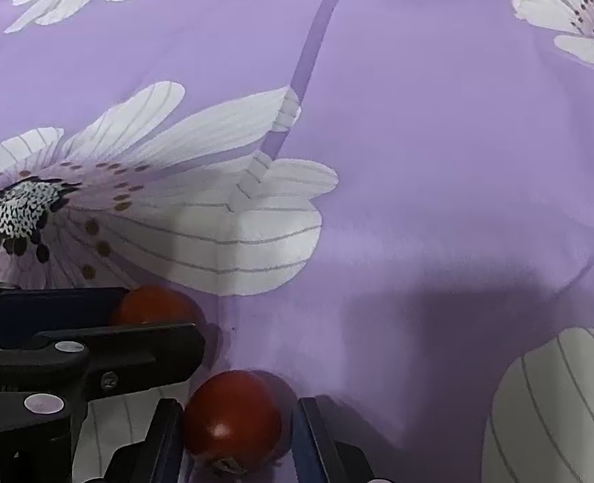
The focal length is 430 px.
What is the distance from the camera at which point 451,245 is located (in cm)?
12.8

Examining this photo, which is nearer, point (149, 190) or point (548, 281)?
point (548, 281)

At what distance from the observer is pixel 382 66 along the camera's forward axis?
0.246 meters

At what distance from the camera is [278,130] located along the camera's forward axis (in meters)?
0.195

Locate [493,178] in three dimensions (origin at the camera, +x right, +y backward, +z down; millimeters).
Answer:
(84, -169, -29)

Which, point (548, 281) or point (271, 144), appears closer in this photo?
point (548, 281)

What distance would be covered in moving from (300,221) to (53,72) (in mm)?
283

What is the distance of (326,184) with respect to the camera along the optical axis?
15.9 cm

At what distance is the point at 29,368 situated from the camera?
0.066 m

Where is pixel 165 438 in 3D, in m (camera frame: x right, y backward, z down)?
(-0.030, -0.090, 0.046)

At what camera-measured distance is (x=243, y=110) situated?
21.5 cm

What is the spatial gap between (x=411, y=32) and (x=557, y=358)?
0.842ft

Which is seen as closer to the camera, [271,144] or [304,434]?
[304,434]

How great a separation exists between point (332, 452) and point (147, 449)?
4.2cm

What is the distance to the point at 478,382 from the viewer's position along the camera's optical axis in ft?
0.350

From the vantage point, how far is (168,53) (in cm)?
27.9

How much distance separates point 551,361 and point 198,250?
113 millimetres

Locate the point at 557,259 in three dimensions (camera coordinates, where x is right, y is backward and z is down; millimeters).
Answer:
(84, -120, 3)

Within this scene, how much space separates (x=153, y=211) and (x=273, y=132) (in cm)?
7.5

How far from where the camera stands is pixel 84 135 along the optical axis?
0.220 m

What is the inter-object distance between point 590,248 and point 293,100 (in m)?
0.158

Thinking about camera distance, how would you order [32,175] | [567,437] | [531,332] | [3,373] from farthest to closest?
[32,175]
[531,332]
[567,437]
[3,373]

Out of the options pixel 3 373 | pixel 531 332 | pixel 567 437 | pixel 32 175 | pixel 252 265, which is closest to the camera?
pixel 3 373
